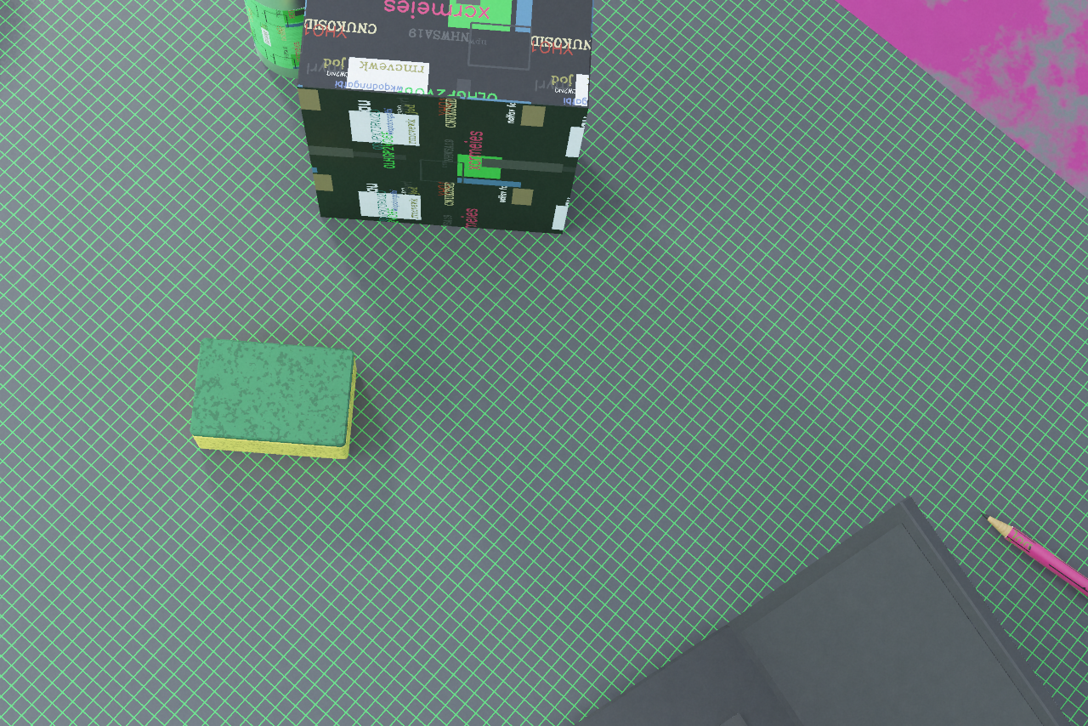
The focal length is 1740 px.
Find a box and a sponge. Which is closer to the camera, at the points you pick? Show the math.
Box: at (446, 109), depth ≈ 95.5 cm
Sponge: at (274, 398), depth ≈ 105.5 cm
Comparison: 95.5 < 105.5
Closer to the camera: box
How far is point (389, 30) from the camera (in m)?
0.948
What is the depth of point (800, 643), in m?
1.006
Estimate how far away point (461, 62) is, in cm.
94.5
